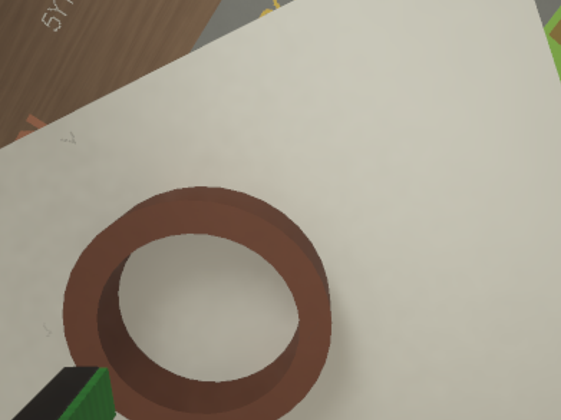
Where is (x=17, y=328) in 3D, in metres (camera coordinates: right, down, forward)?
(-0.109, 0.051, 0.244)

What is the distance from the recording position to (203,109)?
8.51 inches

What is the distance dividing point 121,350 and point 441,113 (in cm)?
15.9

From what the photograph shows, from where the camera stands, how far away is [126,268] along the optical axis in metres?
0.234

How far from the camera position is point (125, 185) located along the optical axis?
0.225 meters

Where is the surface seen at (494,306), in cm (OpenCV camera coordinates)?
(9.3, 4.2, 22.8)

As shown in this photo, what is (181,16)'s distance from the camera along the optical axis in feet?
0.685

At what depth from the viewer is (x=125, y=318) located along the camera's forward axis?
24.0 centimetres

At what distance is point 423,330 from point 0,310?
0.178m

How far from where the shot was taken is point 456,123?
211 mm

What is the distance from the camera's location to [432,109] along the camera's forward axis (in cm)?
21.0

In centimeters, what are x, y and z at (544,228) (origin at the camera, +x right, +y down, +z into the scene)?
(11.1, 0.7, 21.9)

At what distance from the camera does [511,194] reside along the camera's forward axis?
216 mm

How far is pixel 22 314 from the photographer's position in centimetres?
24.2
